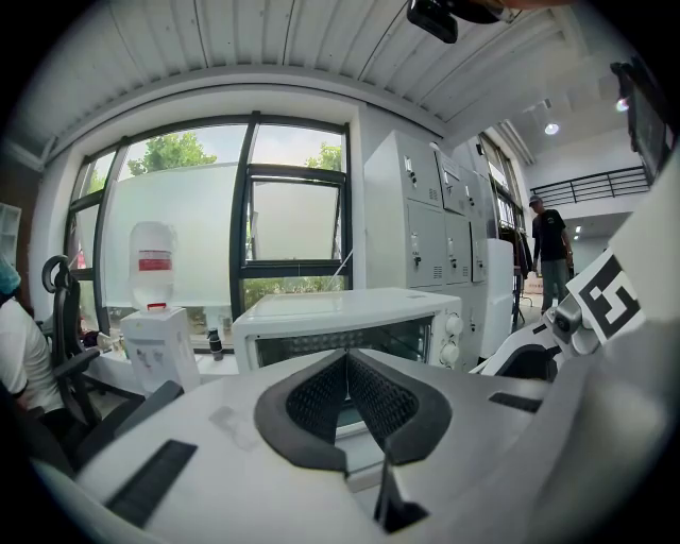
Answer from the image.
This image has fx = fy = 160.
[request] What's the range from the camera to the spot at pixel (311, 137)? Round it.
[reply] 128 centimetres
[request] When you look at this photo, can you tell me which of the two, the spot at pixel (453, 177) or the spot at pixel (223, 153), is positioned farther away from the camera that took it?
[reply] the spot at pixel (223, 153)
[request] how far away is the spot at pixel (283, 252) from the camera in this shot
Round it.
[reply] 130 centimetres
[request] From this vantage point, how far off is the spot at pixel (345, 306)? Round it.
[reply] 27 centimetres
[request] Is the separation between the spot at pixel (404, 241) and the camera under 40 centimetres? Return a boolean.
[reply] false
